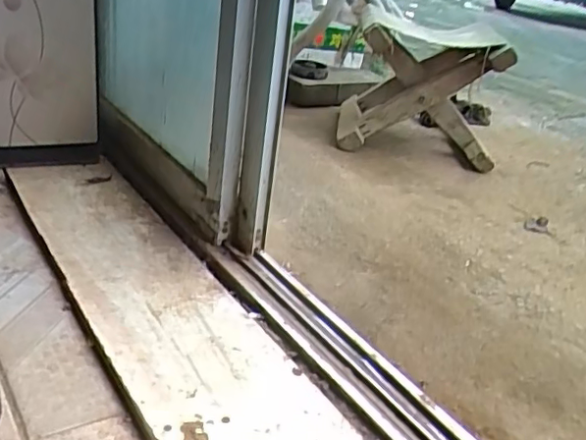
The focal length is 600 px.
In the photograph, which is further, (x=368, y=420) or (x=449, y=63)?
(x=449, y=63)

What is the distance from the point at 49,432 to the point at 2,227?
0.412m

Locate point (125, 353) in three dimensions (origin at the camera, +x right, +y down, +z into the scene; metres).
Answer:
(-0.187, 0.148, 0.667)

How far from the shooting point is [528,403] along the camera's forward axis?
64.3cm

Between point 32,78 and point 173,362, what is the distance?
52.9 cm

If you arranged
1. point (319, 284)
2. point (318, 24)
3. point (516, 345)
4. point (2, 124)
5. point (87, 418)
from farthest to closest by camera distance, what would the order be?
point (318, 24) → point (2, 124) → point (319, 284) → point (516, 345) → point (87, 418)

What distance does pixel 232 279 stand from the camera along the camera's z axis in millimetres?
808

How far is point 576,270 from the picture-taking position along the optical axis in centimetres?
83.4

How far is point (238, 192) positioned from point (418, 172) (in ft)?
1.263

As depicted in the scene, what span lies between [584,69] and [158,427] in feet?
5.823

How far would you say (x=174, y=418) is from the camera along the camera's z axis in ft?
1.932

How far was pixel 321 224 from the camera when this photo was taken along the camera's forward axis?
917 mm

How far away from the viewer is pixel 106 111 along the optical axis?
1079 mm

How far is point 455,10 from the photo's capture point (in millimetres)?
1809

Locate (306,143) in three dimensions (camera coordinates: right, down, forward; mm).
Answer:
(24, -135, 1064)

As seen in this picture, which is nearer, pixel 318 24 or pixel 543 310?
pixel 543 310

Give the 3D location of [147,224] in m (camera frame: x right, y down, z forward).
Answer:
(-0.221, 0.007, 0.911)

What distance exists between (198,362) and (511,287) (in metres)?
0.407

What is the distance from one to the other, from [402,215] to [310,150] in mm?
220

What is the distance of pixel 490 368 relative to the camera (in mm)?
682

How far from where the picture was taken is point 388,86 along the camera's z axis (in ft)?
3.993

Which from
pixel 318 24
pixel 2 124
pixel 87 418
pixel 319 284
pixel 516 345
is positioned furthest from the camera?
pixel 318 24

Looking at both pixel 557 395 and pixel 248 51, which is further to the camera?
pixel 248 51
